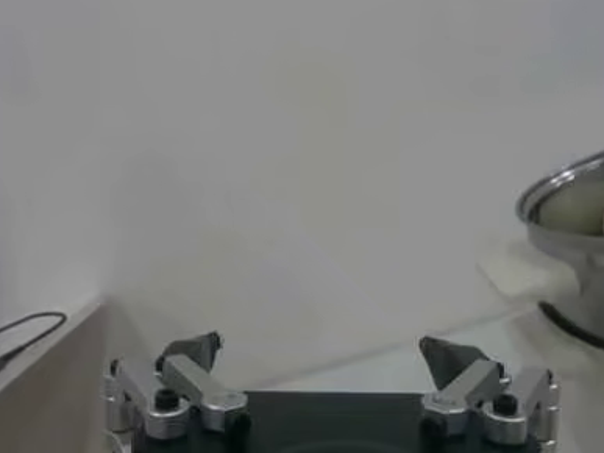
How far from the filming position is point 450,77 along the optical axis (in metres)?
0.63

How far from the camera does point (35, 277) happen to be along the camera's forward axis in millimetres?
736

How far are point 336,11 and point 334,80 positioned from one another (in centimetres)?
8.3

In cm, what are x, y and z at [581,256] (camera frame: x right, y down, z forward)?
(16.1, 1.8, 29.5)

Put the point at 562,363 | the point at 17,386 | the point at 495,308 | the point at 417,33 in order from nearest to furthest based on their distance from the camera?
1. the point at 562,363
2. the point at 417,33
3. the point at 495,308
4. the point at 17,386

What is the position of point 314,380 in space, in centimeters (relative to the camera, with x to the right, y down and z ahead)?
(1.7, 20.7, 69.5)

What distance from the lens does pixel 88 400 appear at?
30.17 inches

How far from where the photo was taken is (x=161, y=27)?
0.65 m

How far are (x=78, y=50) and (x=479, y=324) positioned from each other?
64.1cm

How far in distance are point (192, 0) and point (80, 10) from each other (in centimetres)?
15.2

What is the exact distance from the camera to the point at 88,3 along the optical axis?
658 mm

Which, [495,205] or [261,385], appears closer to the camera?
[495,205]

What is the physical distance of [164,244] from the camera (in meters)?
0.71

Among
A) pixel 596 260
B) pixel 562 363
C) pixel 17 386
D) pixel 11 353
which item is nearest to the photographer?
pixel 596 260

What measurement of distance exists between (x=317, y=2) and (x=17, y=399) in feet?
2.35

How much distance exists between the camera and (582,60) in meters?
0.61

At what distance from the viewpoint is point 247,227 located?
691mm

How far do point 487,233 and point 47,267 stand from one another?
0.61 metres

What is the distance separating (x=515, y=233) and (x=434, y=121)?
17.8 centimetres

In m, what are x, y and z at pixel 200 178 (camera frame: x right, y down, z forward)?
(-0.136, -0.064, 0.685)

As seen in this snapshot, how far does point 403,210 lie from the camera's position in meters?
0.67

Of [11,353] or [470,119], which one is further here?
[470,119]

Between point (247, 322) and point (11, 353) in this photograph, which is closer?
point (11, 353)
